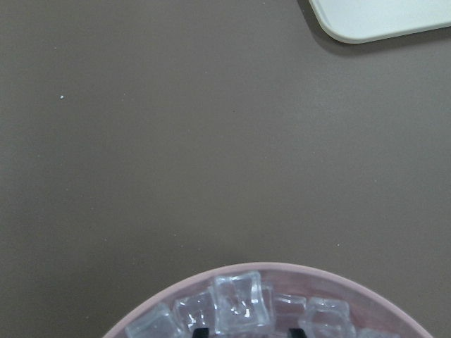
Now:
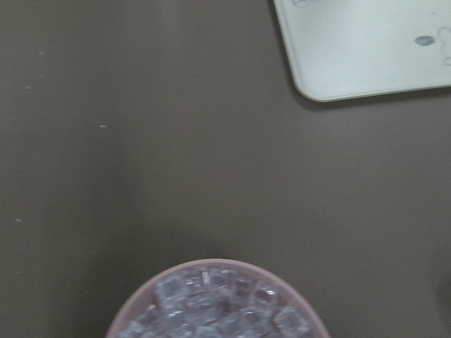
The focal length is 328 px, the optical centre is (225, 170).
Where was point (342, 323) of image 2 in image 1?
out of view
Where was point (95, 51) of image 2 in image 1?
[83, 10]
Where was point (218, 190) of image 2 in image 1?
[275, 164]
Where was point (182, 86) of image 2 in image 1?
[203, 39]
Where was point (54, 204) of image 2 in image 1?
[38, 209]
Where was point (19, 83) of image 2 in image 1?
out of view
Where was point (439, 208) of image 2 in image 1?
out of view
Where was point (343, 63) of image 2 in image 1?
out of view
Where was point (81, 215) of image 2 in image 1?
[79, 220]
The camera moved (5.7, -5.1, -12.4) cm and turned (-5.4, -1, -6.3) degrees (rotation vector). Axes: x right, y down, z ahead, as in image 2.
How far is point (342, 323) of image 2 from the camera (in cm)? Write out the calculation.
Match in image 1: out of view, so can't triangulate
Depth ~ 36.4 cm
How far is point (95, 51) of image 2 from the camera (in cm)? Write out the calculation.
Match in image 1: (83, 10)
Lens distortion: small
Corrected for the turn = (83, 10) rotated by (5.4, 1, 6.3) degrees = (103, -44)
Shift in y = -44 - 51 = -95 px
Pixels from centre = -44 - 170 = -214 px
Depth = (focal length * move down - pixels from centre * move ahead) / shift = (328 * (-5.1) - (-214) * (-12.4)) / (-95) = (-1672.8 - 2653.6) / (-95) = -4326.4 / (-95) = 45.5 cm
